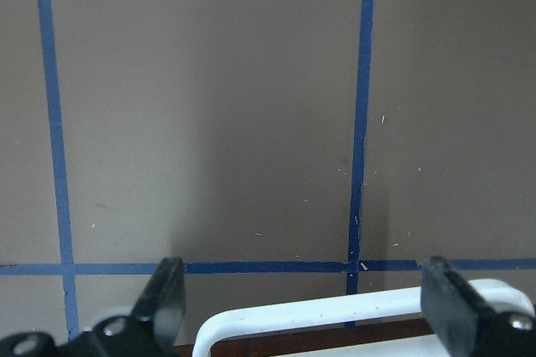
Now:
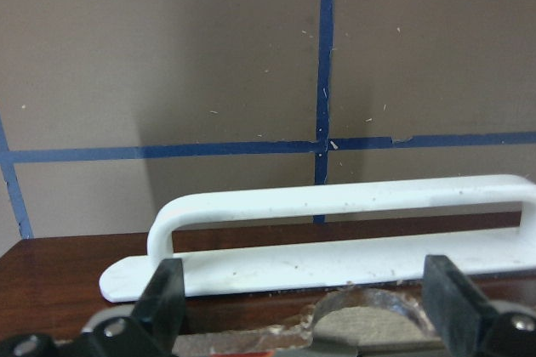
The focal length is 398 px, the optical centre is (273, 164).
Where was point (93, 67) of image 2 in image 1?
[158, 194]
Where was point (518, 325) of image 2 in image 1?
on the gripper
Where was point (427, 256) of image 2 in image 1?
moved
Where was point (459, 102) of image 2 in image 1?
[475, 231]
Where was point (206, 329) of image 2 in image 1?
out of view
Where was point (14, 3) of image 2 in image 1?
[101, 142]
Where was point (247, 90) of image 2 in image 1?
[288, 216]
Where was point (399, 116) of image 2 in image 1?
[422, 242]
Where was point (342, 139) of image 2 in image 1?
[371, 261]
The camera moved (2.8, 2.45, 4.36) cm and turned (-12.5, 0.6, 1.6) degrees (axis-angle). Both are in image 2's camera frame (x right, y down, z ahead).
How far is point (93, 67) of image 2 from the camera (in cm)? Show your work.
In image 1: (158, 194)
Lens distortion: small
Without the rotation = (158, 194) rotated by (12.5, -0.6, -1.6) degrees = (152, 110)
Parallax in x = 152 − 93 = 59 px
Pixels from centre = 152 − 273 = -121 px
Depth = (focal length × move right − pixels from centre × move ahead) ÷ parallax = (398 × 2.8 − (-121) × 4.36) ÷ 59 = (1114.4 − (-527.56)) ÷ 59 = 1641.96 ÷ 59 = 27.8 cm
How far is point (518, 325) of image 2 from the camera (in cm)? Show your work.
In image 1: it moves with the camera, so can't triangulate
Estimated depth ≈ 9.6 cm
